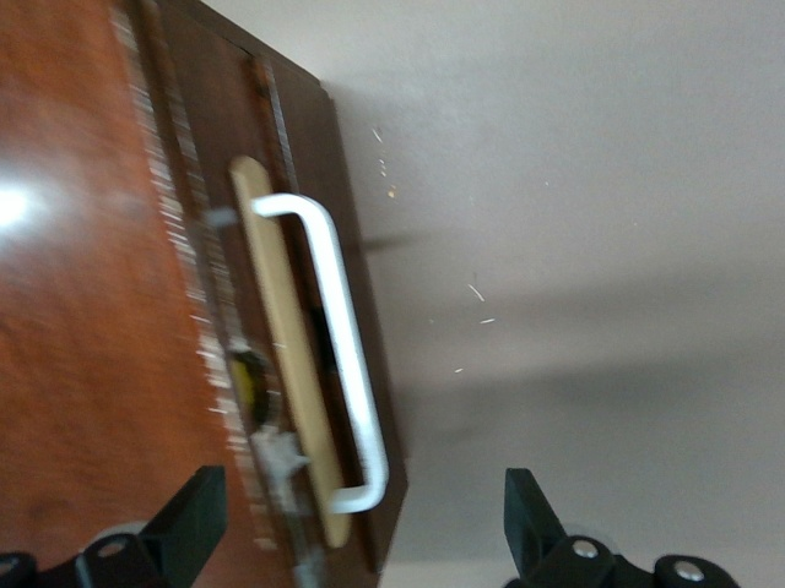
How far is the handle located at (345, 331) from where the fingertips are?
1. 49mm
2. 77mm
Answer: 2
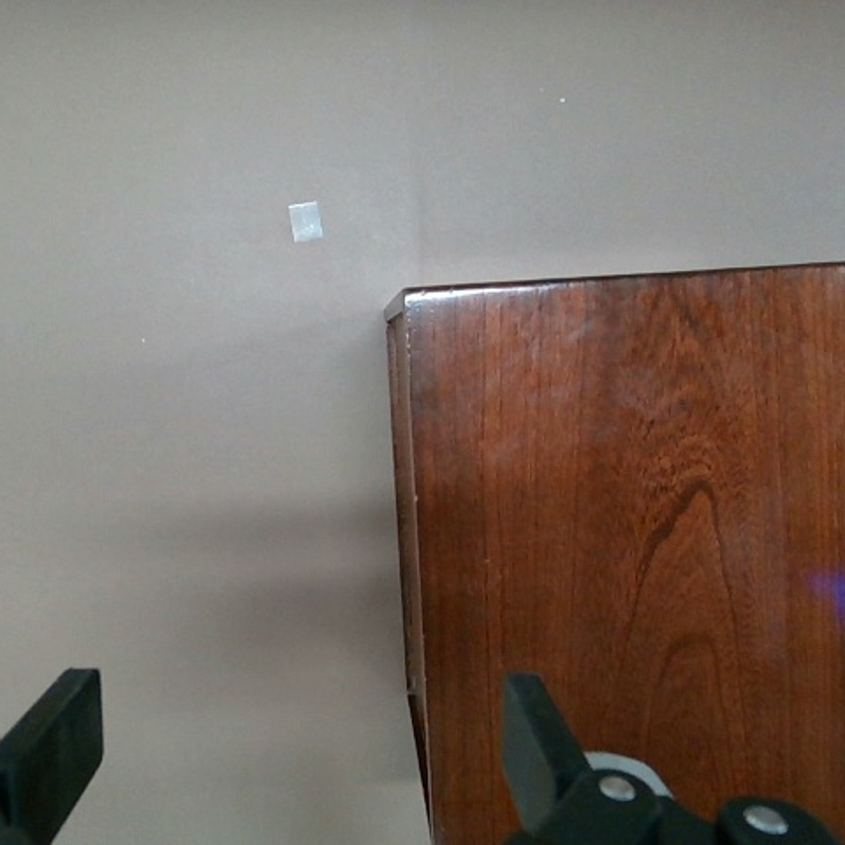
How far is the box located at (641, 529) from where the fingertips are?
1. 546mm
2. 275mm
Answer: 2
